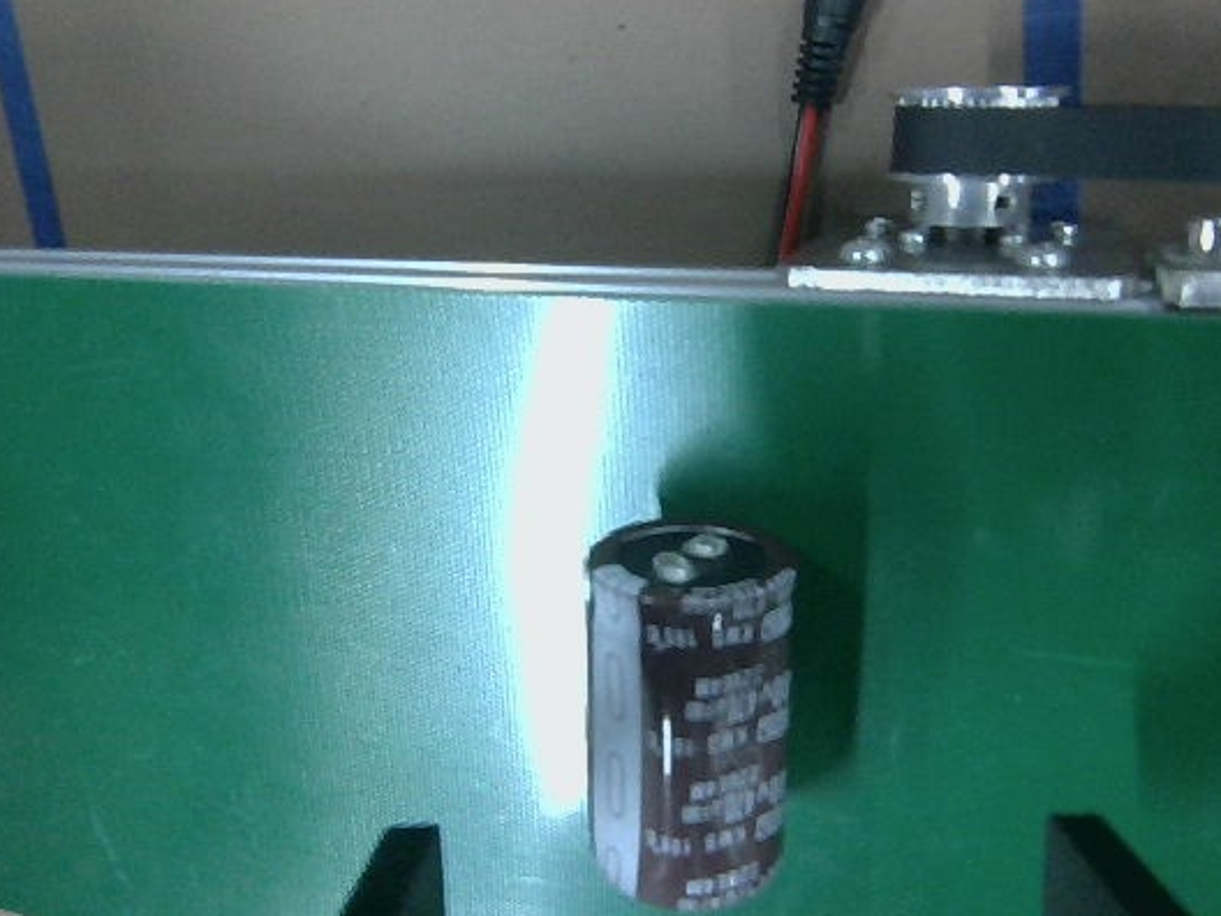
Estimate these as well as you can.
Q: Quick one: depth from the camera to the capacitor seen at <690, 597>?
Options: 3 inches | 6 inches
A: 6 inches
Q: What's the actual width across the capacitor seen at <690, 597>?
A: 1 inch.
